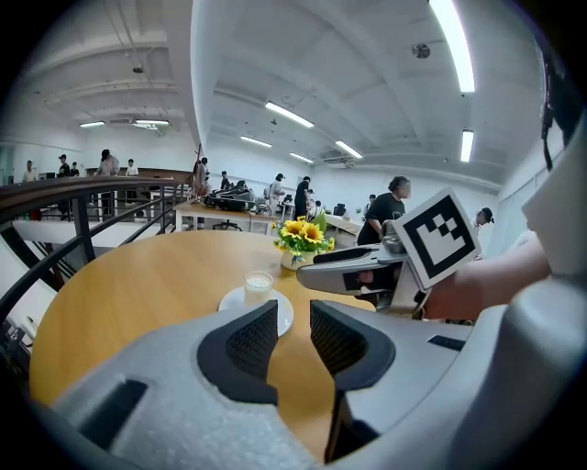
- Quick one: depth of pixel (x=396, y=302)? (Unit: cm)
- 10.1cm.
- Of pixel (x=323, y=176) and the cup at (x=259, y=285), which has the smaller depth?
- The cup at (x=259, y=285).
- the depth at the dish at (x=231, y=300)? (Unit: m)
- 0.269m.
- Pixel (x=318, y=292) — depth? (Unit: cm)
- 38.5cm.
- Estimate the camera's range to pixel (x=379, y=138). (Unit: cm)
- 368.9cm.
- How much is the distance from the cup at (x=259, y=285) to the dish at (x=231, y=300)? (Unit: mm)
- 89mm.
